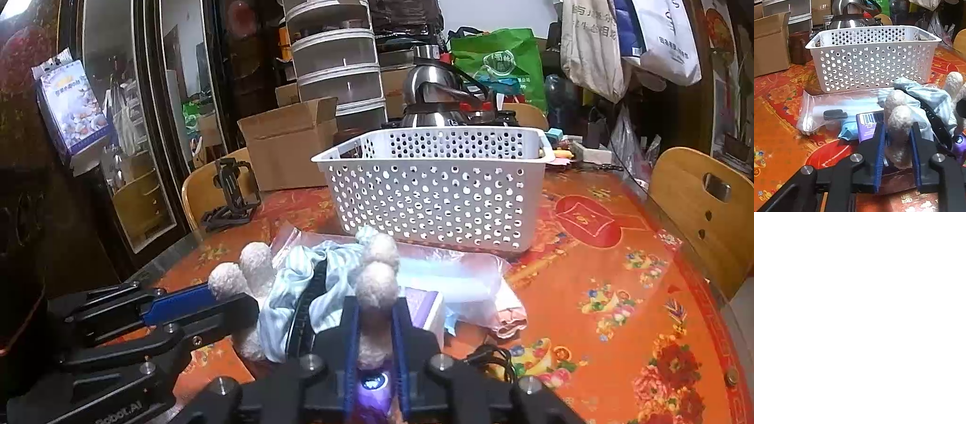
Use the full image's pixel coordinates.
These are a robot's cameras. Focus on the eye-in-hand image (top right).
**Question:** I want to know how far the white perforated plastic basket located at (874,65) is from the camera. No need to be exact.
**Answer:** It's roughly 33 centimetres from the lens.

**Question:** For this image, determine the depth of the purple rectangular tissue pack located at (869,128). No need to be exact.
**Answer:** The camera is 19 centimetres from the purple rectangular tissue pack located at (869,128).

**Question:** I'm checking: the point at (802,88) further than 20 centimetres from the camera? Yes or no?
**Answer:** Yes.

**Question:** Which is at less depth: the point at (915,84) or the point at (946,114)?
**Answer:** The closer one is the point at (946,114).

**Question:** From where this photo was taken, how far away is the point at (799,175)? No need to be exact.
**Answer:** 7 centimetres.

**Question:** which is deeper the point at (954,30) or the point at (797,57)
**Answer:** That would be the point at (954,30).

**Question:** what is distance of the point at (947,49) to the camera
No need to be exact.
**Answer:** Around 63 centimetres.

